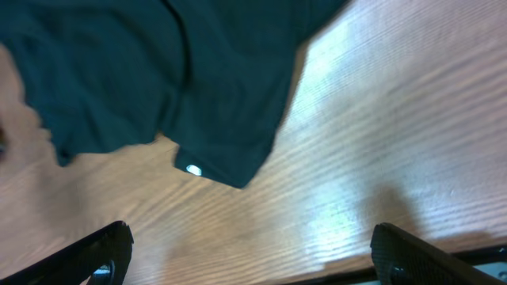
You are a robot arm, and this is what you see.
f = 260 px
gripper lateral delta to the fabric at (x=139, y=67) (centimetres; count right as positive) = -15
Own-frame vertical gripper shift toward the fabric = up
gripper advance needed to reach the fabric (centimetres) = 28
